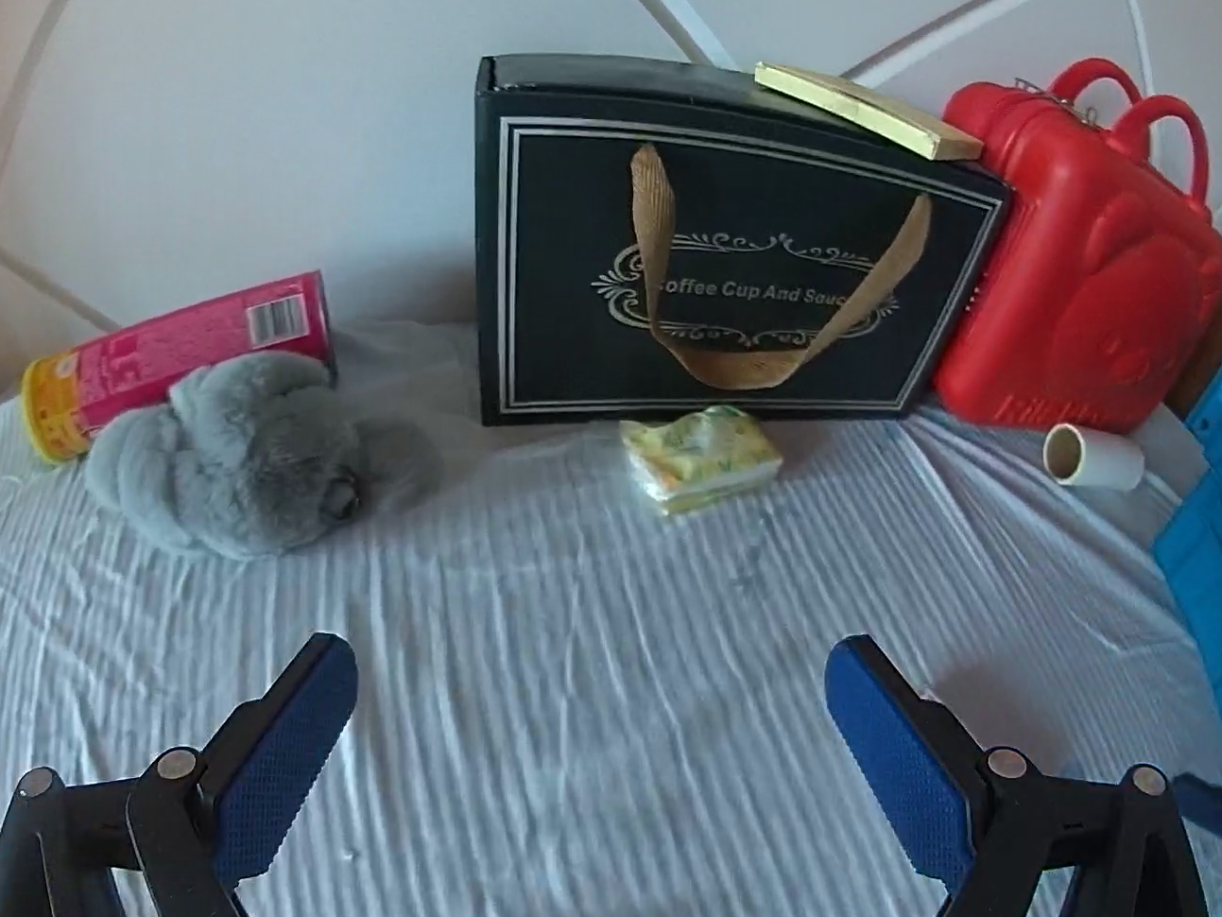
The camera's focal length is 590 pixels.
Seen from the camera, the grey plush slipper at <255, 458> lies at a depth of 0.220 m.
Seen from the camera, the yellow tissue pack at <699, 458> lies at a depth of 0.293 m.
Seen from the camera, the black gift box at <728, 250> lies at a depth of 0.254 m.
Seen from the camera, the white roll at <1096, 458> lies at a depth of 0.319 m.
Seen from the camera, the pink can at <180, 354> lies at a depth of 0.262 m.
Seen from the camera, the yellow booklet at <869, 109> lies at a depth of 0.209 m.
